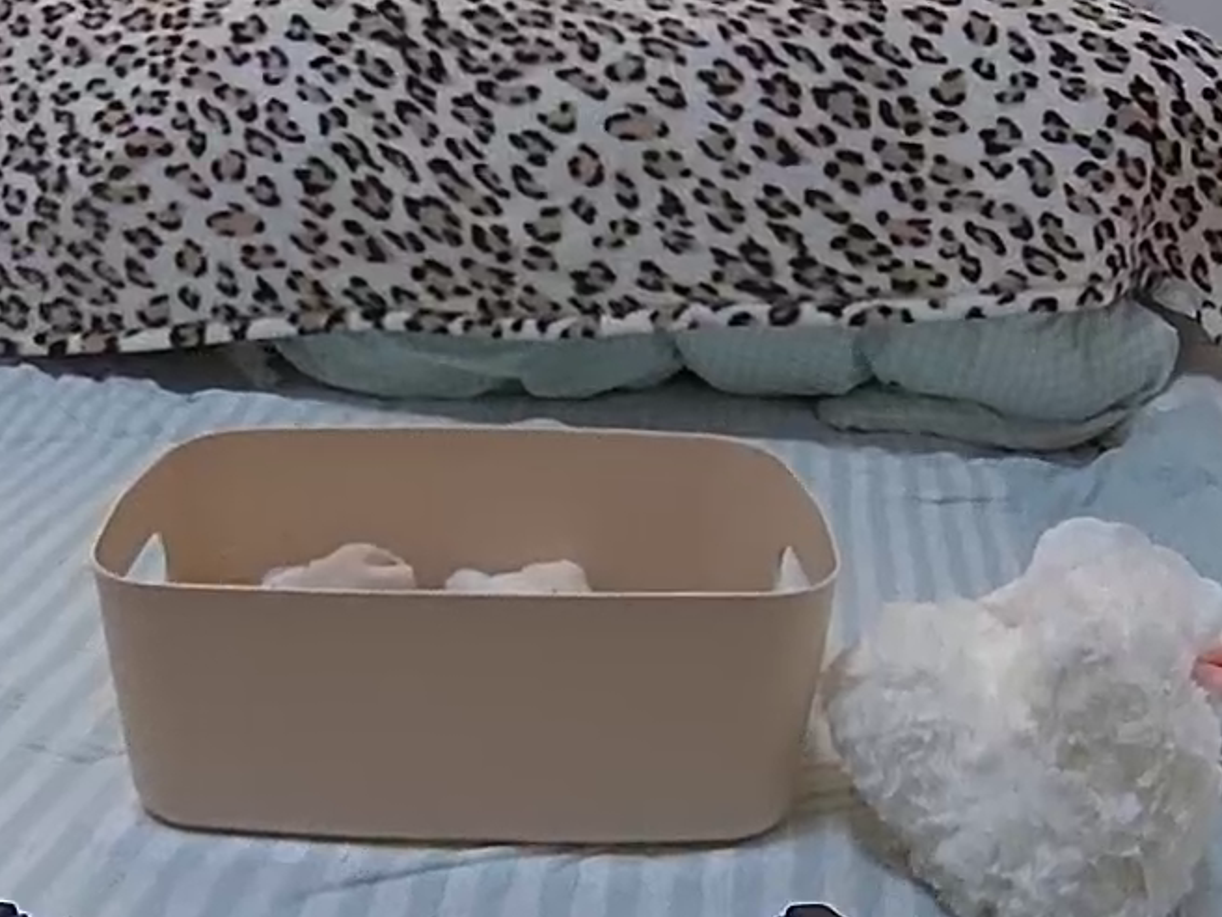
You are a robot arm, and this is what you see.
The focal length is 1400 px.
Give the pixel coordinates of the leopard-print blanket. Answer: (468,101)
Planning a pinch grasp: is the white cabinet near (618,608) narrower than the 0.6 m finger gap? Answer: Not in this picture
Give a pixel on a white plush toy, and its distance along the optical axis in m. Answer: (1045,772), 0.48 m
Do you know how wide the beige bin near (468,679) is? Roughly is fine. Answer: Approximately 0.28 m
